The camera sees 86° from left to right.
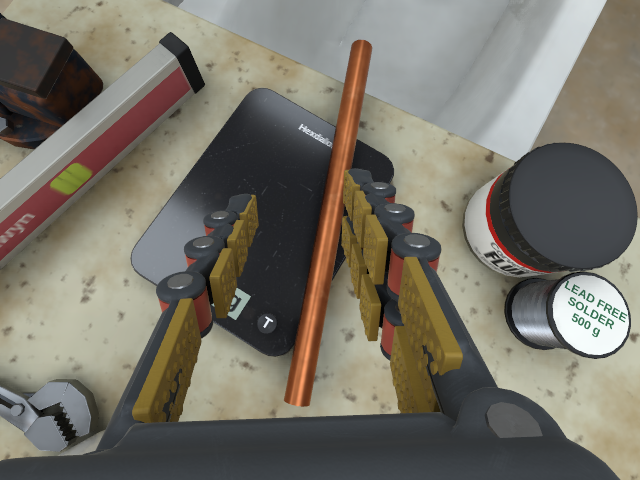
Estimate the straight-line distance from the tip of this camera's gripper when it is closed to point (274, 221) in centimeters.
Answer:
15.5

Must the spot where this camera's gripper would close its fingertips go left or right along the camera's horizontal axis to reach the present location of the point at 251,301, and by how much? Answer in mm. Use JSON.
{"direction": "left", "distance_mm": 51}

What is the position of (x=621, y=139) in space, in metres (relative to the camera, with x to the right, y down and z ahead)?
(1.107, -0.369, 1.260)

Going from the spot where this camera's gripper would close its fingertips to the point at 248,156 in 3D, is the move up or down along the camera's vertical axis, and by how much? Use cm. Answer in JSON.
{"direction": "up", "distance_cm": 7.4}

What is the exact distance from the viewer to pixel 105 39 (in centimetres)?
36.9

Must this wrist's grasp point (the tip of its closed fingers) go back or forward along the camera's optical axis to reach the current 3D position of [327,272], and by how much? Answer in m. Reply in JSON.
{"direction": "forward", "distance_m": 0.124}

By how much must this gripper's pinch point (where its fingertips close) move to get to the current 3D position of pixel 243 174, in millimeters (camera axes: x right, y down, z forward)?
(-63, -55, 159)

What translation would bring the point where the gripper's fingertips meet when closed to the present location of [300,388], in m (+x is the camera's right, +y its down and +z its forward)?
(-0.006, 0.125, 0.103)

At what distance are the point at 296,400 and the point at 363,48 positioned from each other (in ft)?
1.071

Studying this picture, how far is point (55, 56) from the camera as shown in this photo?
271 mm

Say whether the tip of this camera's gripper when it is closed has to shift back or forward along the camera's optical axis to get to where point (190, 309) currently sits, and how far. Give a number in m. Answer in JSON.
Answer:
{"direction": "back", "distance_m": 0.068}

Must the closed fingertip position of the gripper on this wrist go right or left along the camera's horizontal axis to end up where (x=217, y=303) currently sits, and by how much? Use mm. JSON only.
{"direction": "left", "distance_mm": 25}

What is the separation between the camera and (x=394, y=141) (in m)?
0.361

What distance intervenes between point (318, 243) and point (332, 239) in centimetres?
1.3

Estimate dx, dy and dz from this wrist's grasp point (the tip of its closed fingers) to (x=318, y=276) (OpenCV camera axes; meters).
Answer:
(0.009, 0.038, 0.121)

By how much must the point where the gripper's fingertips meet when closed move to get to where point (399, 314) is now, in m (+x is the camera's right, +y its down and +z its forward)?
(0.036, 0.032, -0.054)

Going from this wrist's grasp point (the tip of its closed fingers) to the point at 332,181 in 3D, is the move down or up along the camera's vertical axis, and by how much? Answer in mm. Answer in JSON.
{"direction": "up", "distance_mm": 45}

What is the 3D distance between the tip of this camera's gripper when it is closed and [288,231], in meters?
0.151

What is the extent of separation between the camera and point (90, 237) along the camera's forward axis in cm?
32.7

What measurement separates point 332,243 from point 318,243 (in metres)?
0.012
